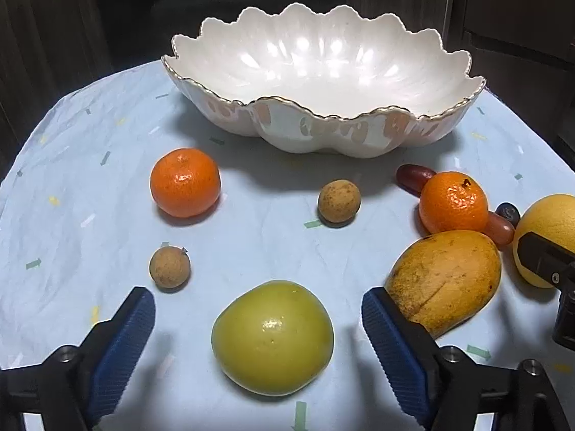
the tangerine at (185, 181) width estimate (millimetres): 43
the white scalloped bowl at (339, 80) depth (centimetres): 32.0
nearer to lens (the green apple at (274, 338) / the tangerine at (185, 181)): green apple
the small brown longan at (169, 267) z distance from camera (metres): 0.153
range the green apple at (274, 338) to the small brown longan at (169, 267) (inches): 2.9
